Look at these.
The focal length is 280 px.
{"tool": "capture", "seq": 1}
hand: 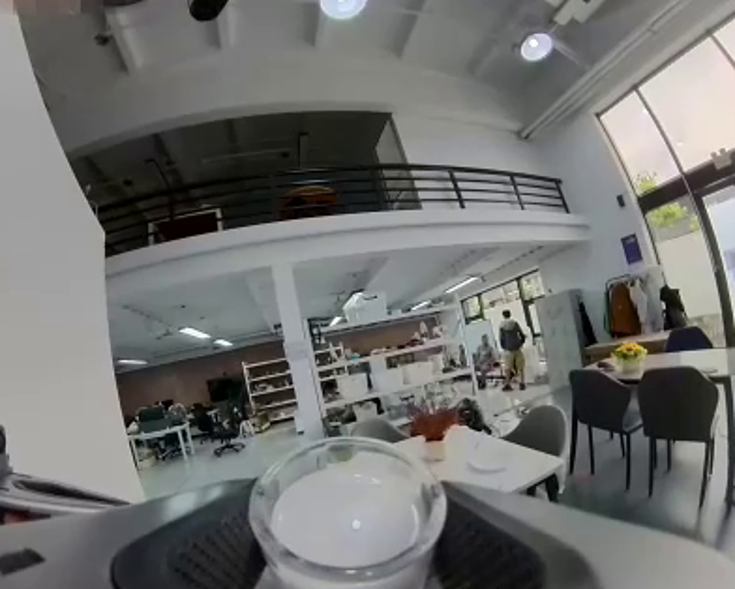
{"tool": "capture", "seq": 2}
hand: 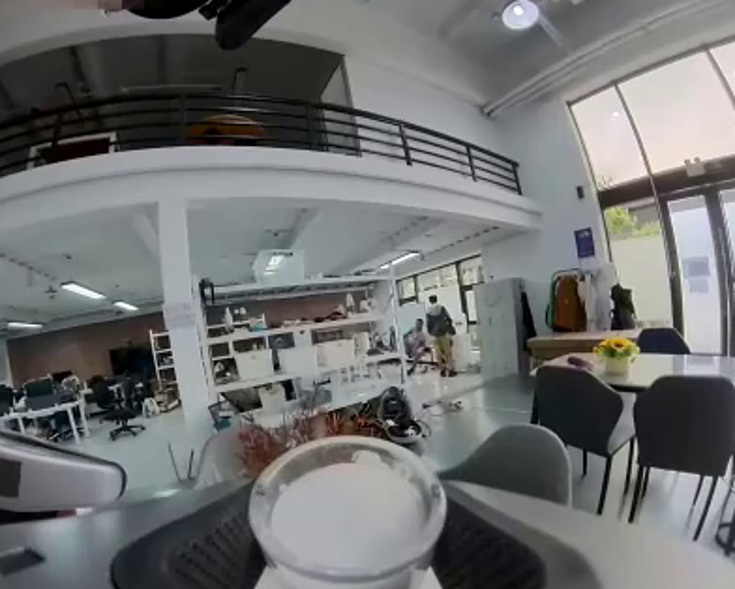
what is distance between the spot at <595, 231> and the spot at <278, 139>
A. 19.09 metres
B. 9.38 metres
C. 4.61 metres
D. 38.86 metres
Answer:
C
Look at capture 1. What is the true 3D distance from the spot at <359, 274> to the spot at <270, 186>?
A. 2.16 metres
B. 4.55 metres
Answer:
A
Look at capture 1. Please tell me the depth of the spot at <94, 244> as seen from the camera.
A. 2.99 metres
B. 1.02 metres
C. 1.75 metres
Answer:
B
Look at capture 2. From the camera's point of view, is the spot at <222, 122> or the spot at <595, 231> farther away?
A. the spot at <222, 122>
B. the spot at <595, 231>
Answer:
B
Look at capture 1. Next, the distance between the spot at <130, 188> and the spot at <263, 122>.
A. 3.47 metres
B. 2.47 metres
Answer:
A
